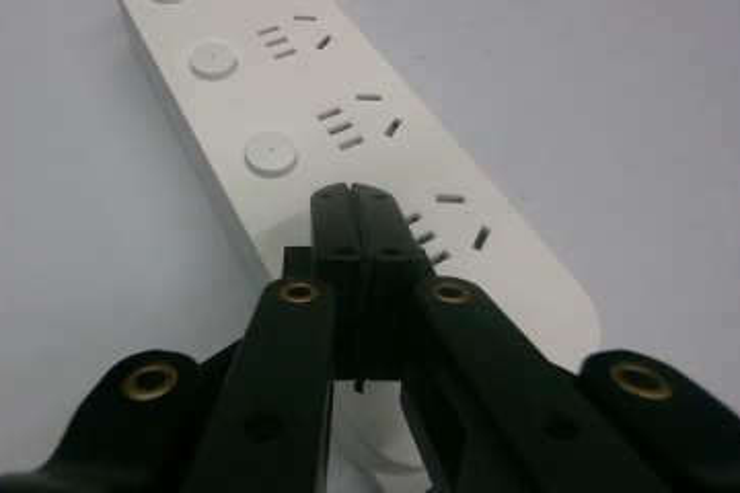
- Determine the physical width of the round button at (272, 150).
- 1.4 centimeters
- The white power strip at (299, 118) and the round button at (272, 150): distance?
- 1.6 centimeters
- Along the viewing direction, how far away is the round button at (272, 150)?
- 12.3 centimeters
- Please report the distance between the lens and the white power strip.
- 13.2 centimeters
